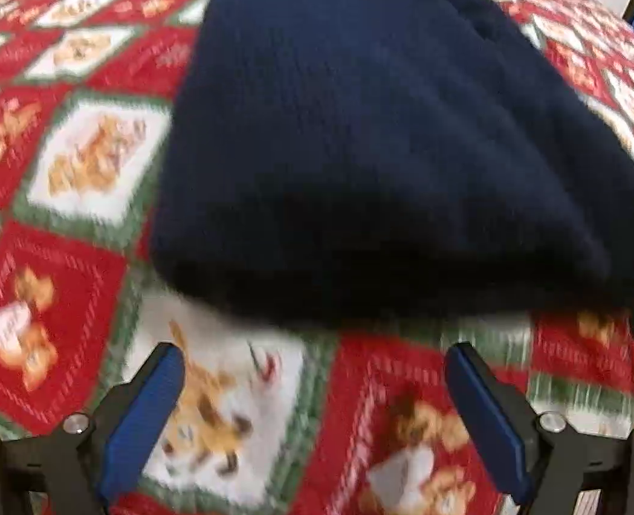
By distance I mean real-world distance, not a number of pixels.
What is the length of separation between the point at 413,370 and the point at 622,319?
136 mm

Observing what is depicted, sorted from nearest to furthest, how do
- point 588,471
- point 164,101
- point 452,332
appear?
point 588,471
point 452,332
point 164,101

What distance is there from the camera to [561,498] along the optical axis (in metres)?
0.043

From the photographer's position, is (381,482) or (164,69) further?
(164,69)

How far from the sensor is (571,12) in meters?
0.507

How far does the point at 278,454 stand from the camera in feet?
0.351

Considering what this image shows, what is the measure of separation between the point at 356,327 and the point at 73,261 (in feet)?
0.384

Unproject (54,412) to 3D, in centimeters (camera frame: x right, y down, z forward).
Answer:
(-9.3, 5.7, 9.9)

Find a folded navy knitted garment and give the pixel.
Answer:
[383, 137]

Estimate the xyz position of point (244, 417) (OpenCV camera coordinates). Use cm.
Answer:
(-2.4, 5.3, 11.2)

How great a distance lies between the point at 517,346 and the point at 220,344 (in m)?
0.120

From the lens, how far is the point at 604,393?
129 mm

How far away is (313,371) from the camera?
122 millimetres

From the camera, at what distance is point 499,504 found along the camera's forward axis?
0.102 m

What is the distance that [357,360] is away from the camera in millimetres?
127

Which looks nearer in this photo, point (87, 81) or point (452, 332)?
point (452, 332)

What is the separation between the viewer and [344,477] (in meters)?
0.106

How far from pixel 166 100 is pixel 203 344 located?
0.138 meters
